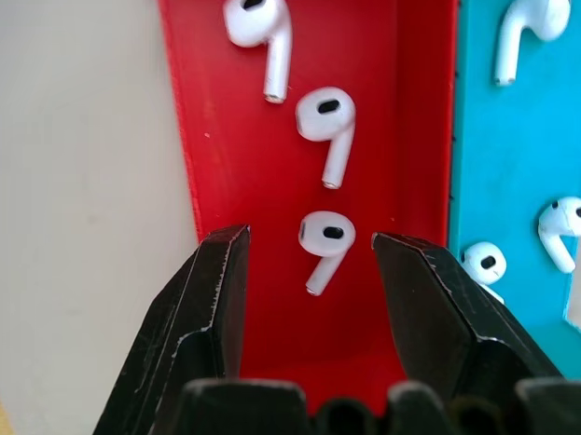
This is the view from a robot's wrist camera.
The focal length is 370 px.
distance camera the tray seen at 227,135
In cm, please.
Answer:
11.4 centimeters
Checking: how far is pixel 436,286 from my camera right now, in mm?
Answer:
70 millimeters
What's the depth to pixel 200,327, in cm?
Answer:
6.1 centimeters
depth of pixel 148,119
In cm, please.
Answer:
11.1 centimeters
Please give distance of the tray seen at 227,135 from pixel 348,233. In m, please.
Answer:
0.049 meters
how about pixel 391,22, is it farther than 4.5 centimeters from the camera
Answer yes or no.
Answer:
yes
